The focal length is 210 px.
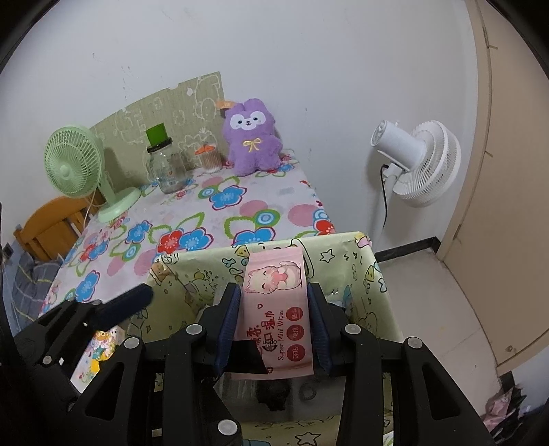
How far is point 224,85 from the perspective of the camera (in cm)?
49.9

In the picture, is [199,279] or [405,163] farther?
[405,163]

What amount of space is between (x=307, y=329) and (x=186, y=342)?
0.06m

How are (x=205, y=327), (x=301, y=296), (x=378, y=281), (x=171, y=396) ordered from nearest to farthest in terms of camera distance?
(x=171, y=396), (x=205, y=327), (x=301, y=296), (x=378, y=281)

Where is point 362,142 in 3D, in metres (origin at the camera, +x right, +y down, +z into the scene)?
(0.303, -0.281, 0.650)

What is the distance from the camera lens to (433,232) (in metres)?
1.01

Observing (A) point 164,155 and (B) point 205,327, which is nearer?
(B) point 205,327

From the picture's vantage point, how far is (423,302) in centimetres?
84.5

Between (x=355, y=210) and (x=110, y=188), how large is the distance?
2.953 feet

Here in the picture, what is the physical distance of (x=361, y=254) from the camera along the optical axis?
16.0cm

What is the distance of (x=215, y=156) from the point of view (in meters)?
0.56

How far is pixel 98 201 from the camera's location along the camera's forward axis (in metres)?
0.59

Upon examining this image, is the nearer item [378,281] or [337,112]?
[378,281]

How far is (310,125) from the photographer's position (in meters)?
0.60

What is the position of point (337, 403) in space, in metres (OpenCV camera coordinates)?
(0.056, 0.157, 0.129)

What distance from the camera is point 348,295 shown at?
185 mm

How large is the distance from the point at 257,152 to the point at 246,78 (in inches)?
9.59

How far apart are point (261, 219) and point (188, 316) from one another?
8.34 inches

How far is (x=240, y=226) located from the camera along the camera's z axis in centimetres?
36.2

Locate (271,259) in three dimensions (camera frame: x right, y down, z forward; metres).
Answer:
(-0.002, 0.025, 0.141)

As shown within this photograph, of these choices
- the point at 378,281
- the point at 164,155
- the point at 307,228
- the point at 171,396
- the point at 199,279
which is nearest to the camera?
the point at 171,396

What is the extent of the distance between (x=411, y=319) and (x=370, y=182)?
2.257ft

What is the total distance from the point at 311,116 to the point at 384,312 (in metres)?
0.61
